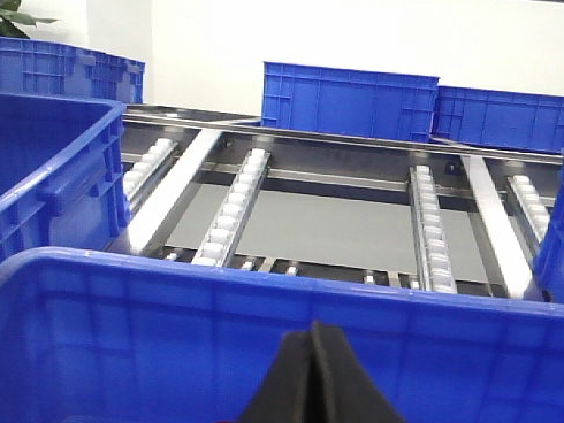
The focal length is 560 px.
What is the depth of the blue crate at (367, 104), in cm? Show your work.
Actual size ≈ 37.6 cm
Opposite edges: (263, 95), (433, 110)
Size in the image = sqrt((433 - 263)^2 + (110 - 95)^2) = 171 px
Depth = focal length * actual size / size in the image = 560 * 37.6 / 171 = 123.1 cm
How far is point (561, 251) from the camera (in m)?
0.597
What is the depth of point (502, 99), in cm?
147.4
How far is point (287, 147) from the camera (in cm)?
98.6
